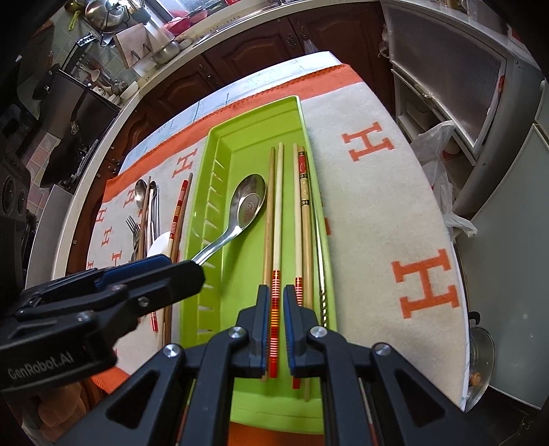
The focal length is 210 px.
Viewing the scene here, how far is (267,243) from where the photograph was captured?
17.8 centimetres

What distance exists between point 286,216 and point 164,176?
0.810 feet

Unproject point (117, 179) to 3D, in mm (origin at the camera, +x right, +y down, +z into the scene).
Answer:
(-420, -153, 430)

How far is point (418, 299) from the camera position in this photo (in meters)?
0.116

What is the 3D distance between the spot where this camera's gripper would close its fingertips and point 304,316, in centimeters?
3.9

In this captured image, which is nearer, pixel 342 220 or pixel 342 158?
pixel 342 220

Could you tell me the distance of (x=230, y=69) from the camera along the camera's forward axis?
619mm

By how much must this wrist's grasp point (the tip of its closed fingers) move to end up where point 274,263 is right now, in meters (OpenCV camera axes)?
(-0.002, -0.015, 0.039)

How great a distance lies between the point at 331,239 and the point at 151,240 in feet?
0.783

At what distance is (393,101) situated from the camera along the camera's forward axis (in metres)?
0.720

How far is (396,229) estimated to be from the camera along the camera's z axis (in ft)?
0.461

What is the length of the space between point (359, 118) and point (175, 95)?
86.2 cm

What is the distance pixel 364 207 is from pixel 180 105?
94.3cm

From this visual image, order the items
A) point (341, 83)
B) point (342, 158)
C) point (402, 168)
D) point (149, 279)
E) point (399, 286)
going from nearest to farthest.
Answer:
1. point (149, 279)
2. point (399, 286)
3. point (402, 168)
4. point (342, 158)
5. point (341, 83)

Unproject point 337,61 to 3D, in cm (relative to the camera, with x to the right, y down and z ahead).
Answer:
(11.4, -32.0, 27.3)

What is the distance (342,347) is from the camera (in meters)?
0.068

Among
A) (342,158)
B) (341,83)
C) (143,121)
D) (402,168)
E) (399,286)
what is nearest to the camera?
(399,286)

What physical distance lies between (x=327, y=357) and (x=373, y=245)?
4.14 inches

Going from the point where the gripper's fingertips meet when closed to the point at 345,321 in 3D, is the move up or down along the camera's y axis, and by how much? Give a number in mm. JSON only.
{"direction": "down", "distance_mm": 25}

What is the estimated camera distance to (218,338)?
0.072 m

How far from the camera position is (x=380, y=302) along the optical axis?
0.424 ft

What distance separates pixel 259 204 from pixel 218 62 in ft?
2.545

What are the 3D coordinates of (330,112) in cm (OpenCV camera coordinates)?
(6.6, -14.9, 21.5)

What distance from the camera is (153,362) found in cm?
5.5

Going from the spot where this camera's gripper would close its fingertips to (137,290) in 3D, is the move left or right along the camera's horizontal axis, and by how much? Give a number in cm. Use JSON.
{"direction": "left", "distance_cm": 6.5}

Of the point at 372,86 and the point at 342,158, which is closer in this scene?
the point at 342,158
